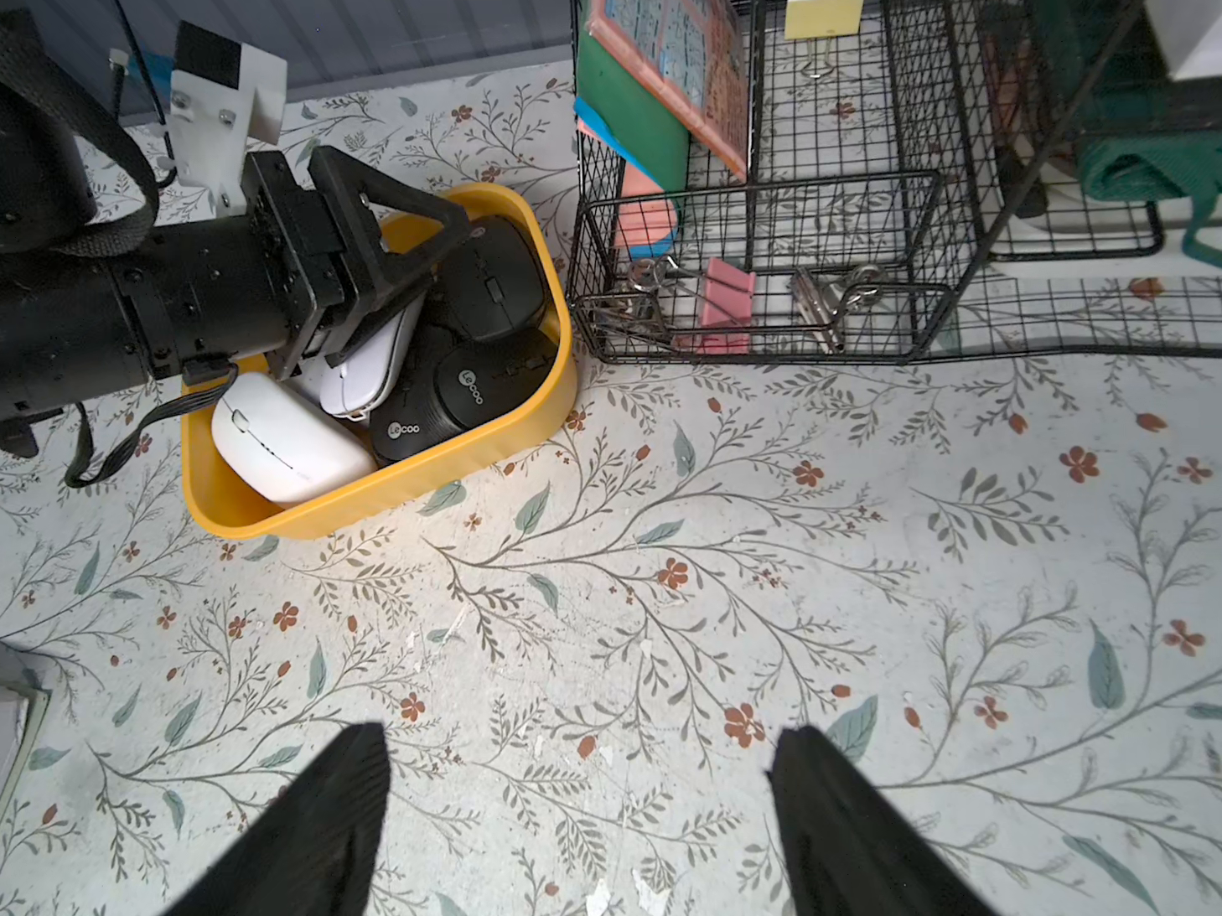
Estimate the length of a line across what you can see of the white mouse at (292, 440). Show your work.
Real size ≈ 5.8 cm
Edge pixels: (254, 488), (317, 410)
Apparent size = sqrt((317 - 254)^2 + (488 - 410)^2) = 100 px
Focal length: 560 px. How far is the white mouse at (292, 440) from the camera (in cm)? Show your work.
Distance = focal length * real size / apparent size = 560 * 5.8 / 100 = 32.5 cm
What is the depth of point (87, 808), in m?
0.346
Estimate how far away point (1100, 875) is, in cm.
23.3
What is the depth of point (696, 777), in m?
0.278
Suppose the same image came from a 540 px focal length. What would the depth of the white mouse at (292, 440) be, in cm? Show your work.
Distance = focal length * real size / apparent size = 540 * 5.8 / 100 = 31.3 cm
